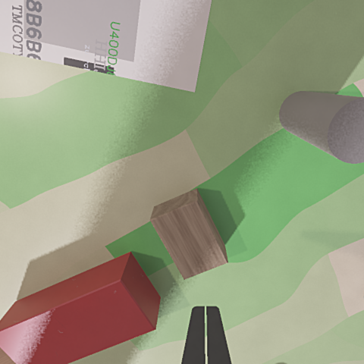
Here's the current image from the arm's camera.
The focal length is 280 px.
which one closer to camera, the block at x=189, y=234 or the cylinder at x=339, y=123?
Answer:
The cylinder.
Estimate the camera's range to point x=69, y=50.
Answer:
~6.4 in.
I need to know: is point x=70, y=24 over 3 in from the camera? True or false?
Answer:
True.
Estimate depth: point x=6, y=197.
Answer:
~7.6 in.
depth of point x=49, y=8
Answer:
~6.1 in.
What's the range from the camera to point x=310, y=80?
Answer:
~6.3 in.
